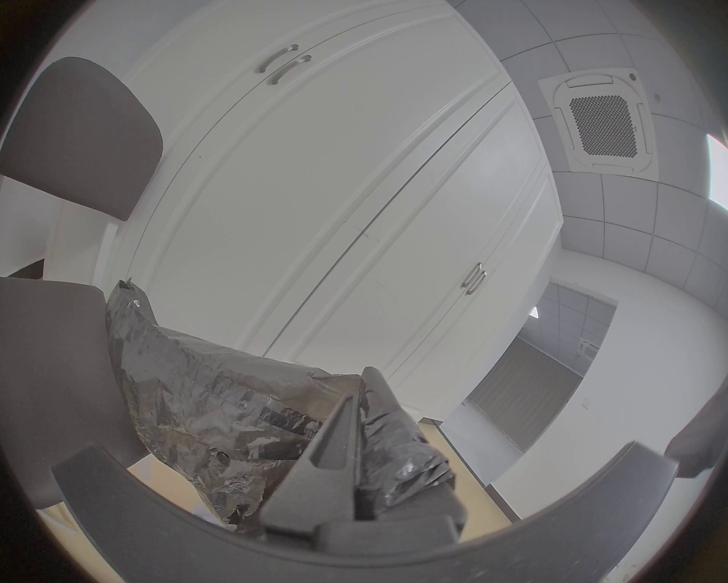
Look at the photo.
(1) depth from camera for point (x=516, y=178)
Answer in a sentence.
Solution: Point (x=516, y=178) sits 0.544m from the camera.
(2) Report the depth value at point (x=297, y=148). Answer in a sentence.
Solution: From the viewpoint of this photo, point (x=297, y=148) is 0.333m away.
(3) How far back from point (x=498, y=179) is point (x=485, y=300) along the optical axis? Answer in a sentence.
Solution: How much farther point (x=485, y=300) is than point (x=498, y=179) from the camera: 0.166m.
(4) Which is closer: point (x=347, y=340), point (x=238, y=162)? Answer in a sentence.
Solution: Depth-wise, of point (x=347, y=340) and point (x=238, y=162), the nearer is point (x=238, y=162).
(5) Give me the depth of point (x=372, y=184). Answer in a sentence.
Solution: The distance from the camera to point (x=372, y=184) is 0.410m.
